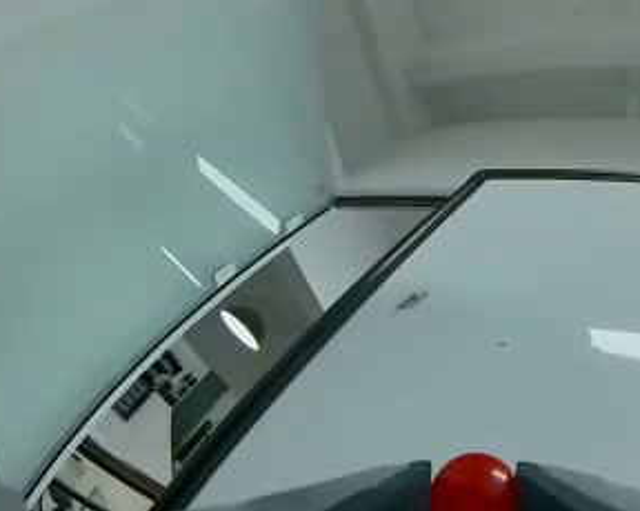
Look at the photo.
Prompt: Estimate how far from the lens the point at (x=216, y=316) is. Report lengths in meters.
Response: Approximately 3.735 m.

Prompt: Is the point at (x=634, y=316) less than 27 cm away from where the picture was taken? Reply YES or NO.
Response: YES.

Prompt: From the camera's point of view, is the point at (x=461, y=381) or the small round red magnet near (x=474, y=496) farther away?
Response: The point at (x=461, y=381), by depth.

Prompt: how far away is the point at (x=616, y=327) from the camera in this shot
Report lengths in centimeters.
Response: 11.0 cm, roughly.

